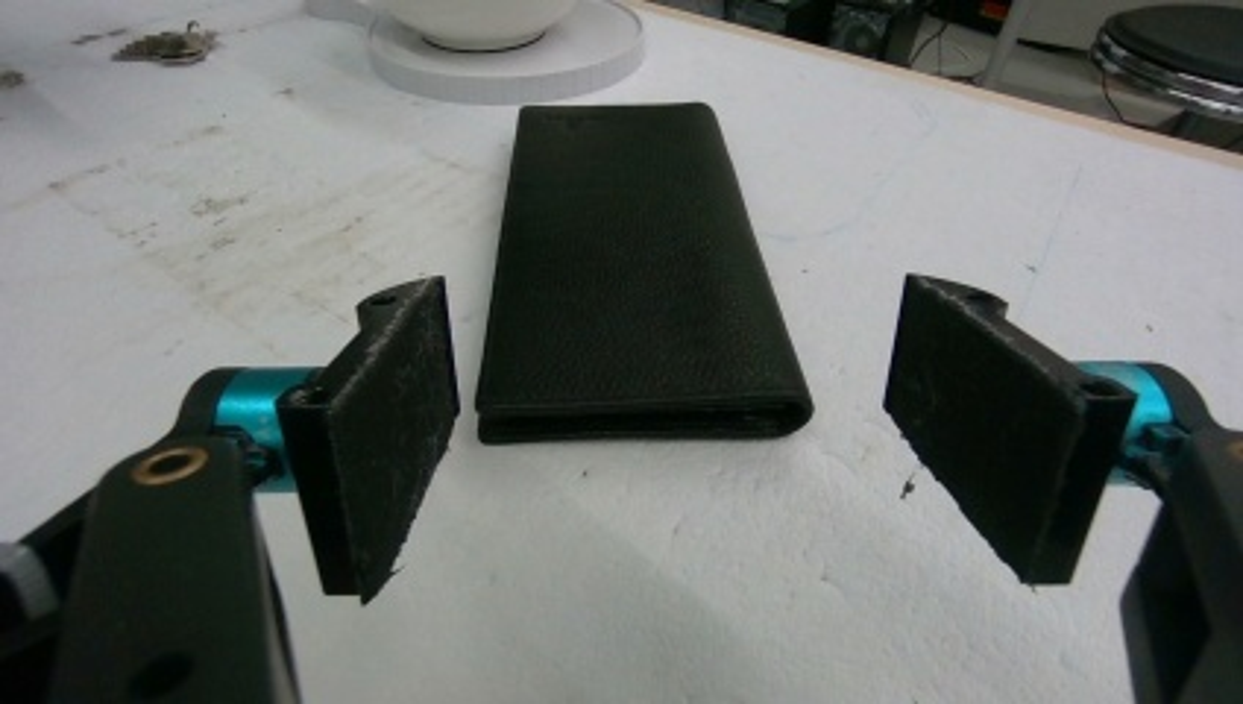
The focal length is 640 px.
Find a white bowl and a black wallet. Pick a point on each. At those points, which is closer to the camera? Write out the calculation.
White bowl: pixel (476, 30), depth ≈ 34.0 cm
Black wallet: pixel (640, 350), depth ≈ 18.6 cm
Comparison: 18.6 < 34.0
Answer: black wallet
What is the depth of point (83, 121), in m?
0.315
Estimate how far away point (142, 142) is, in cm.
30.1
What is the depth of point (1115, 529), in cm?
16.6
